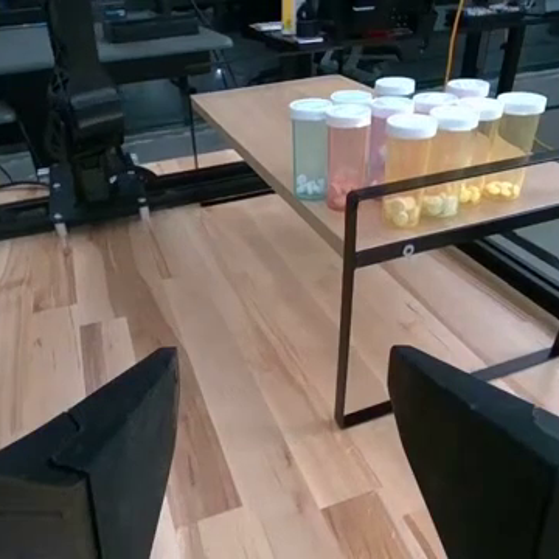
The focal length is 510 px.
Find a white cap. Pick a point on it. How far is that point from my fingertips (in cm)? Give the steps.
Where the fingertips would meet: at (293, 365), depth ~ 10.9 cm
White cap: at (522, 103), depth ~ 29.0 cm
Forward = object depth - fingertip depth = 29.0 - 10.9 = 18.1 cm
Right of the fingertips ~ 15.1 cm
Down from the fingertips ~ -12.0 cm
Straight-line distance = sqrt(forward**2 + right**2 + down**2) = sqrt(18.1**2 + 15.1**2 + (-12.0)**2) = 26.5 cm
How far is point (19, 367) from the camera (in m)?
0.431
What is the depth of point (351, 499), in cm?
31.1
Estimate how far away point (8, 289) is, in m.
0.535
